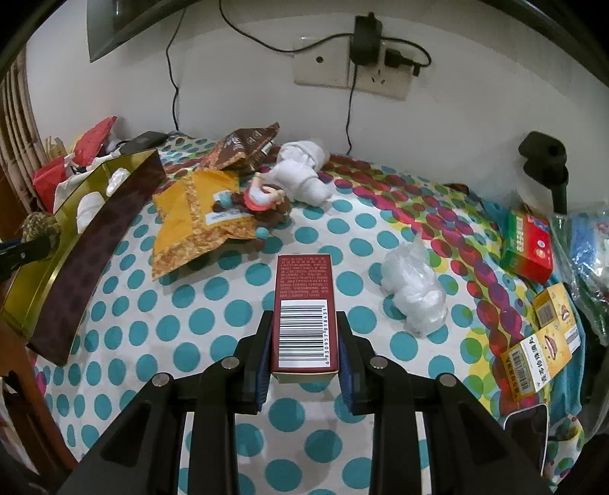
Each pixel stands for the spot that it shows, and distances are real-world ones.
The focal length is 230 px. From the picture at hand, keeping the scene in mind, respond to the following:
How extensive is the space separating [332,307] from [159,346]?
153mm

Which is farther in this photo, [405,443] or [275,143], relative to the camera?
[275,143]

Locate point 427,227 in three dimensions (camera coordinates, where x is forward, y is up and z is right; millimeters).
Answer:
(250, 37, 147)

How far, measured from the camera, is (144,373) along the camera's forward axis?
0.141 meters

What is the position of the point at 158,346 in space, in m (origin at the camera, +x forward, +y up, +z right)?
(0.158, -0.073, -0.122)

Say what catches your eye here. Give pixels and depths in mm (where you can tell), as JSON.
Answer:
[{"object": "green-and-red box", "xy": [529, 247]}, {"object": "small doll", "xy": [267, 202], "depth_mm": 192}, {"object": "crumpled clear plastic bag", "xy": [415, 289]}, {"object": "dark red box", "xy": [304, 305], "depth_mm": 106}, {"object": "socket plate", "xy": [323, 72], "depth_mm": 263}]

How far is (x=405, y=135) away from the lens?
0.295 m

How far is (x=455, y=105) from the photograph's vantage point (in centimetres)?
22.4

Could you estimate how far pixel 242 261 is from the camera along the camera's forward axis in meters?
0.218

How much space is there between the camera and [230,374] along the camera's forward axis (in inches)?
2.83

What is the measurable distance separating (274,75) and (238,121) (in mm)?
124

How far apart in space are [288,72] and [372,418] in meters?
0.436

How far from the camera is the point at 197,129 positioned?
423mm

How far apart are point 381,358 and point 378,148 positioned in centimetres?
33.9

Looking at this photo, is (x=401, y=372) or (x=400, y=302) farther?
(x=400, y=302)

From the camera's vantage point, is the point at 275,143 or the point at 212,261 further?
the point at 275,143

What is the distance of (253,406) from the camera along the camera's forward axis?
0.064 metres

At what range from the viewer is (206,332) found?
0.171 meters
